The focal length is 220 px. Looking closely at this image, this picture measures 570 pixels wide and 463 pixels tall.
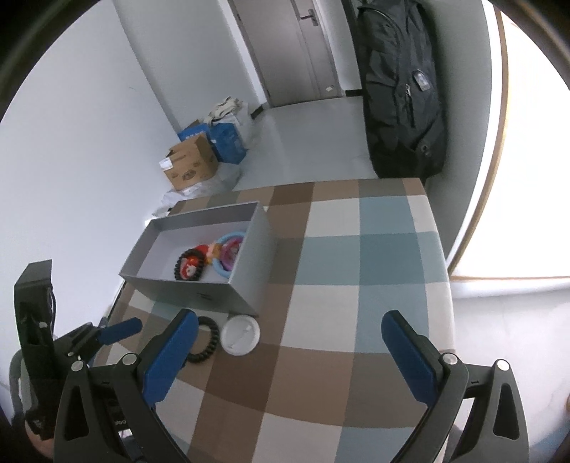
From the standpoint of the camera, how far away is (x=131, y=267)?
0.234m

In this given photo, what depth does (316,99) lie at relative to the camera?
201.7 centimetres

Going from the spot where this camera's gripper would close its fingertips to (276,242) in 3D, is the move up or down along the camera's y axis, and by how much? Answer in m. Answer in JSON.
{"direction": "up", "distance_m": 0.043}

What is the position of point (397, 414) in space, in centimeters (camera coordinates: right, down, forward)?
(7.9, 12.4, 11.4)

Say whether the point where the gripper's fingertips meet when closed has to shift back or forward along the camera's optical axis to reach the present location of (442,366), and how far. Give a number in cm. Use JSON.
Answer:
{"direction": "back", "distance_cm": 7.2}

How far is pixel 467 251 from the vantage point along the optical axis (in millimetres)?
354

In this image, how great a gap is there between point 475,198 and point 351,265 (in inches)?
10.21

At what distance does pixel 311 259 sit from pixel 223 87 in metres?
2.017

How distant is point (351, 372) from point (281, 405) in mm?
63

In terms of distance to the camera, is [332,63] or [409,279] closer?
[409,279]

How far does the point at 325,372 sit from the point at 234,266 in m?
0.112

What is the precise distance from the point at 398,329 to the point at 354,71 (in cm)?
248.7

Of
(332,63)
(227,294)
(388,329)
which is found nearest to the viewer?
(388,329)

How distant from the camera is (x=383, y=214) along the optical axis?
0.788 ft

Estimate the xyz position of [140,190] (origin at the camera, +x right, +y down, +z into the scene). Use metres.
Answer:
(-0.811, -0.309, 0.958)

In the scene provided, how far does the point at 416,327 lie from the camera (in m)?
0.153

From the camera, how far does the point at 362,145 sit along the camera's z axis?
1160 millimetres

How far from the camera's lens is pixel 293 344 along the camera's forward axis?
17.8 cm

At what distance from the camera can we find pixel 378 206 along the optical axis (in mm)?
251

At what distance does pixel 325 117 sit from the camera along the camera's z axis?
1.598m

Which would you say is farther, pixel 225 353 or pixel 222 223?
pixel 222 223

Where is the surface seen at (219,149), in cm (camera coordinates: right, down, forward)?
(-43.3, -60.0, 119.7)

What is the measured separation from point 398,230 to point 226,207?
189 millimetres

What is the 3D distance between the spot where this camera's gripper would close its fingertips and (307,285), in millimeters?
85

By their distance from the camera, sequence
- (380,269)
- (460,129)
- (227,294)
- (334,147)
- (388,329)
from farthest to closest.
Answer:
1. (334,147)
2. (460,129)
3. (380,269)
4. (227,294)
5. (388,329)

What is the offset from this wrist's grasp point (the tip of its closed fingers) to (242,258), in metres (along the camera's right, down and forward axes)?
(-0.041, -0.028, 0.050)
